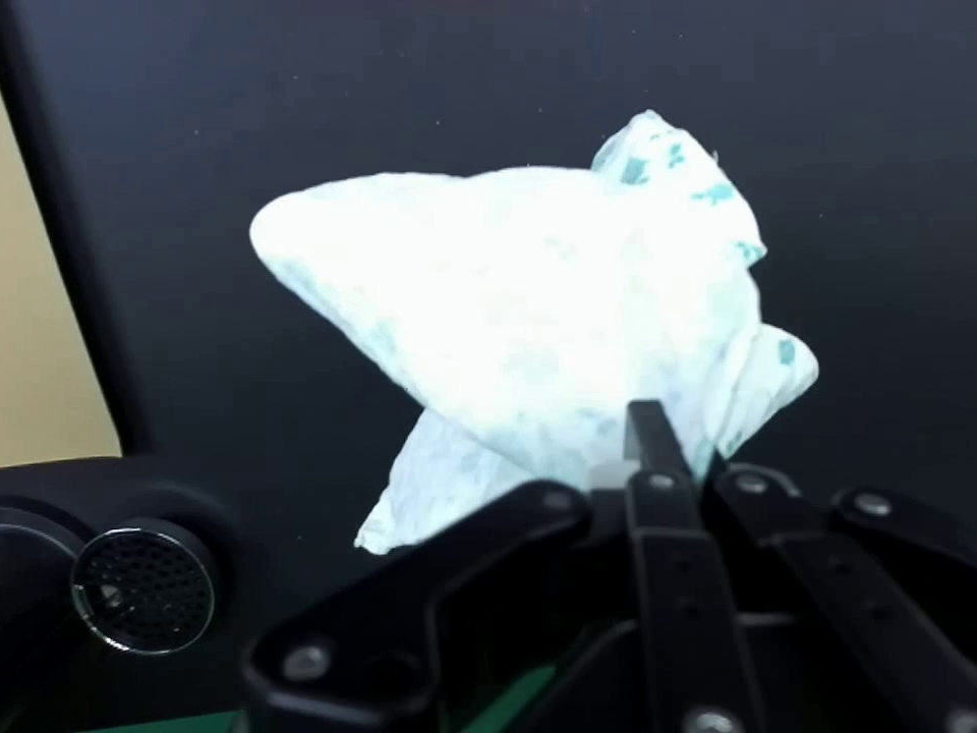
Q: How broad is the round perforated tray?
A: It's about 95mm across.
